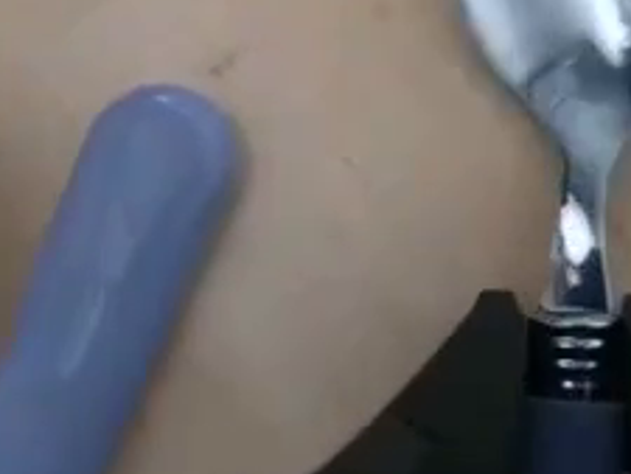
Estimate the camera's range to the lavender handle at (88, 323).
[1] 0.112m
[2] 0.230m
[1] 0.112m
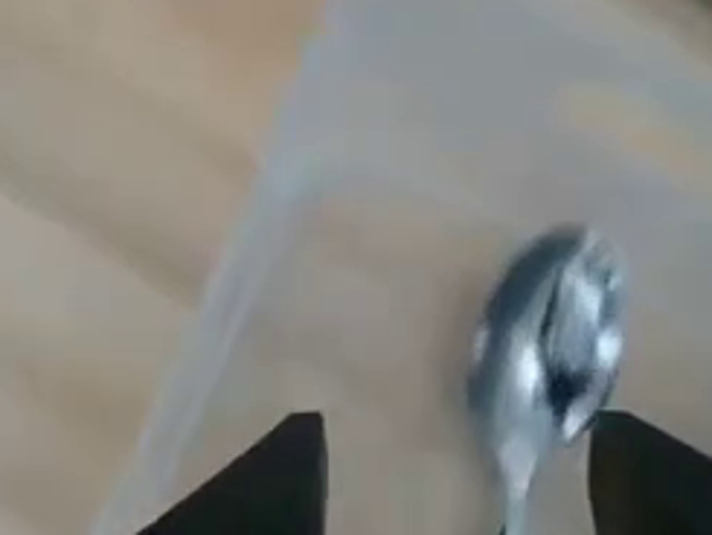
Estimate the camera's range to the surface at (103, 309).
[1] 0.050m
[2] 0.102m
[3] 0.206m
[3] 0.206m
